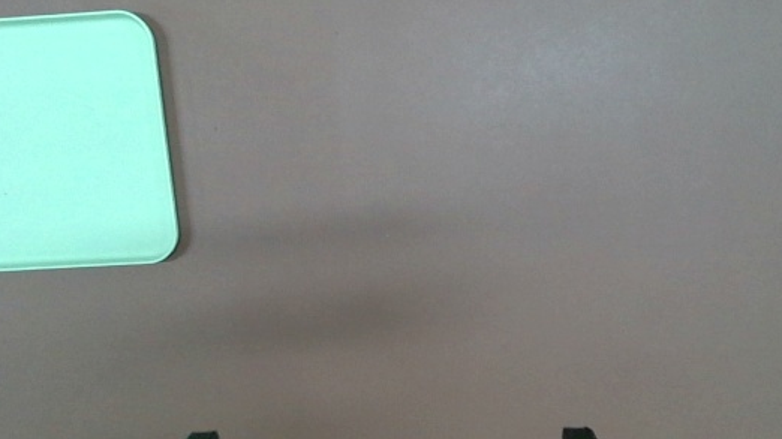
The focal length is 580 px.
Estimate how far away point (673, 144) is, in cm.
59.9
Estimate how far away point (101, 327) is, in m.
0.652
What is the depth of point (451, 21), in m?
0.588
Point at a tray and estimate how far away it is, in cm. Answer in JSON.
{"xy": [59, 161], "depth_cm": 62.0}
